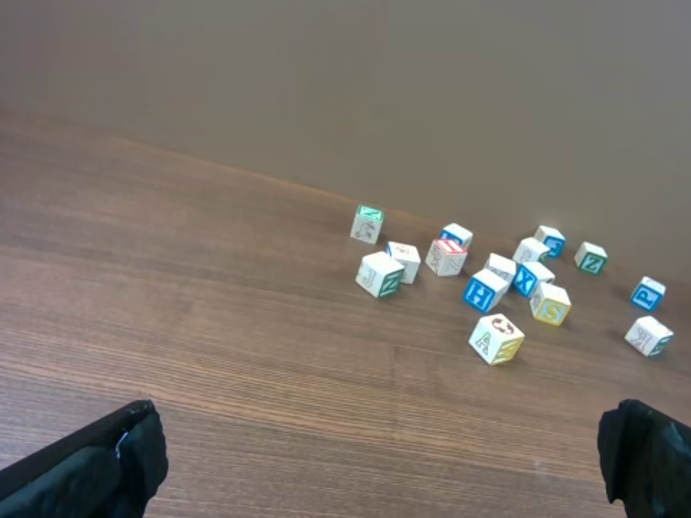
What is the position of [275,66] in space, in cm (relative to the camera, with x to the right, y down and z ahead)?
(-7.9, -22.2, 54.8)

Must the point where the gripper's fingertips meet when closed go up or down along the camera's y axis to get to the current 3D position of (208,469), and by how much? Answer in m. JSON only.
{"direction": "down", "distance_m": 0.081}

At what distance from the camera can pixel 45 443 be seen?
25.4 cm

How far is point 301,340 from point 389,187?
0.310 metres

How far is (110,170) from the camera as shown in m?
0.522

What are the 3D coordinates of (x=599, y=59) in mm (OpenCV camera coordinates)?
(297, -234, 518)

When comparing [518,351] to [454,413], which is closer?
[454,413]

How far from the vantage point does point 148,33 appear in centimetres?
53.8

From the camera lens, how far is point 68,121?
59.6 cm

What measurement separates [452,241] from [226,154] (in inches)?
12.01

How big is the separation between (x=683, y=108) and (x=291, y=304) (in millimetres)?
534

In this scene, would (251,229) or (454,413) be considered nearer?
(454,413)

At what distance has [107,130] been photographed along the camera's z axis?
59.9 cm

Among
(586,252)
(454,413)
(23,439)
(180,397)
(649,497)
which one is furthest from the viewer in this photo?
(586,252)

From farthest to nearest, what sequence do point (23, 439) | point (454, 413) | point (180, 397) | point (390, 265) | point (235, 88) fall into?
point (235, 88), point (390, 265), point (454, 413), point (180, 397), point (23, 439)

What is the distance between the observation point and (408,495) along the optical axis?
0.273 metres

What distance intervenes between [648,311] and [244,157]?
0.551 metres

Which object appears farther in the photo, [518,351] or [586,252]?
[586,252]

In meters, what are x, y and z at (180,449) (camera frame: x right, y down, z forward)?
(-0.091, 0.106, 0.267)

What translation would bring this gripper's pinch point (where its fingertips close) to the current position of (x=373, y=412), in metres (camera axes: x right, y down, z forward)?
(0.012, 0.071, 0.225)

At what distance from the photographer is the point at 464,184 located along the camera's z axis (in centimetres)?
60.9

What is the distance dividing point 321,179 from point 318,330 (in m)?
0.286

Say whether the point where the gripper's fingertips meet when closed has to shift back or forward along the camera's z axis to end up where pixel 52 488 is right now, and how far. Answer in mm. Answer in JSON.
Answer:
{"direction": "back", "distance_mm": 25}

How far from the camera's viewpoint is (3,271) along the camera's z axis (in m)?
0.355

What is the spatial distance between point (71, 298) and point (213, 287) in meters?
0.098

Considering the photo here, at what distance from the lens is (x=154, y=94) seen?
1.879ft

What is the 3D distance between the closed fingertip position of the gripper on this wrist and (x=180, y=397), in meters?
0.235
